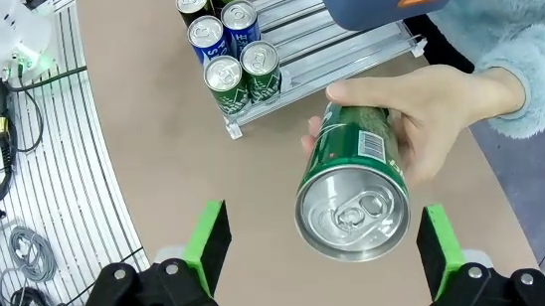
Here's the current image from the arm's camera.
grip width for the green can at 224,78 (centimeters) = 4.5
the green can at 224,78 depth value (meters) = 0.462
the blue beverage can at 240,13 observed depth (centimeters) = 49.4
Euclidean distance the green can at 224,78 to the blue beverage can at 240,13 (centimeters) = 10.4
